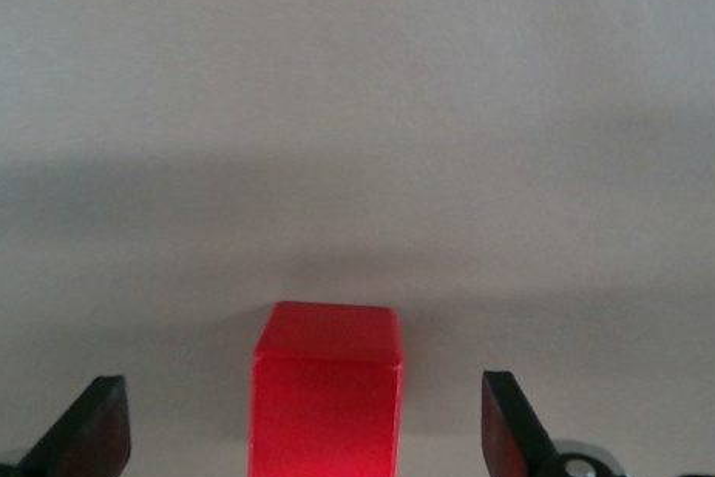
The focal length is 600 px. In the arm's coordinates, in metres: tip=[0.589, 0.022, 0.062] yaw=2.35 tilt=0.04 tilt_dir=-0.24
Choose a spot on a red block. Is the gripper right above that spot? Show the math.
Red block: at (325, 420)
Where the gripper would land: (317, 343)
Error right in the image ~ 0.002 m
Error up in the image ~ -0.022 m
Image right, in the arm's axes = (cos(yaw), sin(yaw)) = (cos(2.35), sin(2.35)) = (-0.703, 0.711)
Image up, in the arm's axes = (-sin(yaw), cos(yaw)) = (-0.711, -0.703)
Move = error right * image right + error up * image up = 0.002 * (-0.703, 0.711) + (-0.022) * (-0.711, -0.703) = (0.014, 0.017) m
Goal = tip + move = (0.589, 0.022) + (0.014, 0.017) = (0.603, 0.039) m
Length of the move = sqrt(0.014**2 + 0.017**2) = 0.022 m
Lined up (within 0.02 m)? 0.022 >= 0.02, so no
